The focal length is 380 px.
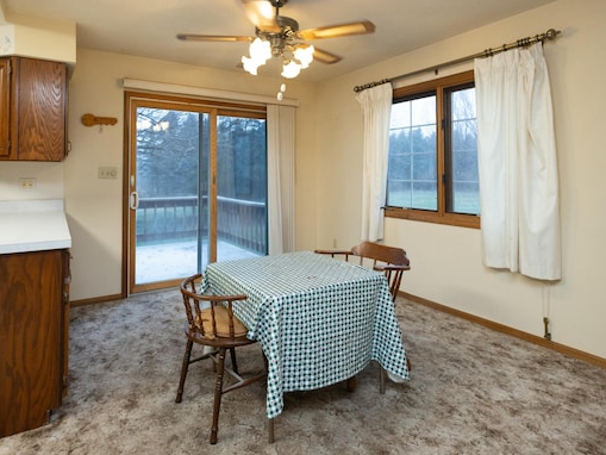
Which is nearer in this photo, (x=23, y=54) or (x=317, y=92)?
(x=23, y=54)

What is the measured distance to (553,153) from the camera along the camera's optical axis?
107 inches

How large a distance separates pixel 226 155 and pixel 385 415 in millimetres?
3329

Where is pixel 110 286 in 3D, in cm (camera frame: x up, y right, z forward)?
(-59, -195, 379)

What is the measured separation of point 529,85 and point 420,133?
3.70 feet

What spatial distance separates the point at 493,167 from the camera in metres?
3.06

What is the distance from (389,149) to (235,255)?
7.16 ft

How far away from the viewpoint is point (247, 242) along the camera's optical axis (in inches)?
186

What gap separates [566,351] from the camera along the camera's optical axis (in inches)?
110

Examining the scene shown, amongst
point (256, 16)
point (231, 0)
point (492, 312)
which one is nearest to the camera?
point (256, 16)

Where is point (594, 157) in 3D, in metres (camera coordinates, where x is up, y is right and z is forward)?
(0.47, 1.95, 2.60)

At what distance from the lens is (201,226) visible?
14.3 ft

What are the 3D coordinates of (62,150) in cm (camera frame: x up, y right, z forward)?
(61, -190, 292)

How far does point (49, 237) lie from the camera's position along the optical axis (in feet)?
6.23

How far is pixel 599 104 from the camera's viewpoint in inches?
101

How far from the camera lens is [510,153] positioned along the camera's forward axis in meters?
2.93

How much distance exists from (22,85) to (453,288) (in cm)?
392

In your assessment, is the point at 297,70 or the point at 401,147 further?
the point at 401,147

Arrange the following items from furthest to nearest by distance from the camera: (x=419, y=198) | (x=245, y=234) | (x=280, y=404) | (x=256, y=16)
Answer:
(x=245, y=234), (x=419, y=198), (x=256, y=16), (x=280, y=404)

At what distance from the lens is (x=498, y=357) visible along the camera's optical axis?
2711mm

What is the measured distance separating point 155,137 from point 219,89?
91 cm

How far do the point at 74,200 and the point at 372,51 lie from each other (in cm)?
323

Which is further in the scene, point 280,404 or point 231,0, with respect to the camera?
point 231,0
